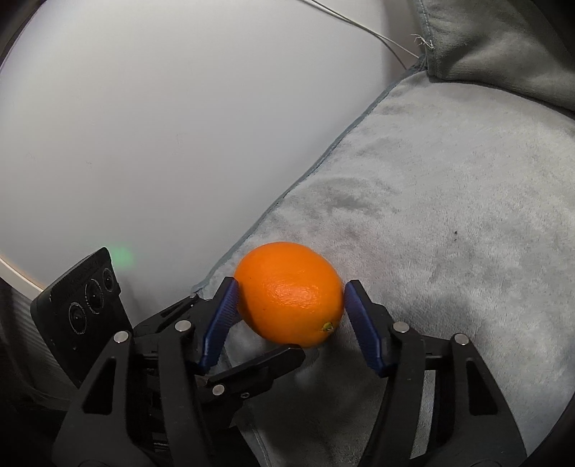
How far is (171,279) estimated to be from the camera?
0.232m

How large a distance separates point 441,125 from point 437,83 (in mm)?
85

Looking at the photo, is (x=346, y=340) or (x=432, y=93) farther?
(x=432, y=93)

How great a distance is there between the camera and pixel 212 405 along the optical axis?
0.077m

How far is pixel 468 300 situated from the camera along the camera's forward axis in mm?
89

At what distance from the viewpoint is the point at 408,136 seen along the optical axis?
16.9 cm

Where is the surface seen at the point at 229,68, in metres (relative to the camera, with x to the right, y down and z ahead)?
(-0.052, -0.138, 0.151)

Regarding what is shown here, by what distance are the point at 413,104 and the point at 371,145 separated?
76 millimetres

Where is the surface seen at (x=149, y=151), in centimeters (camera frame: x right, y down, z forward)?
(-12.2, -6.6, 15.7)

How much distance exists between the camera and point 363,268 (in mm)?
140

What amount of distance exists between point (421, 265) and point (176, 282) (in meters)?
0.252

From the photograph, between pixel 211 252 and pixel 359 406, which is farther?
pixel 211 252

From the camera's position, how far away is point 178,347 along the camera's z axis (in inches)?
2.40

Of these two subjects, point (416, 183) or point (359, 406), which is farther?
point (416, 183)

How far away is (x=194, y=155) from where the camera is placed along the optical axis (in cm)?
18.0

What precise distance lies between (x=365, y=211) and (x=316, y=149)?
0.108 meters

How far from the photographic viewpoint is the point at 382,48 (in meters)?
0.192

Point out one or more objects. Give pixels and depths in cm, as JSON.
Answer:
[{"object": "towel", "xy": [449, 233], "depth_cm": 11.4}]
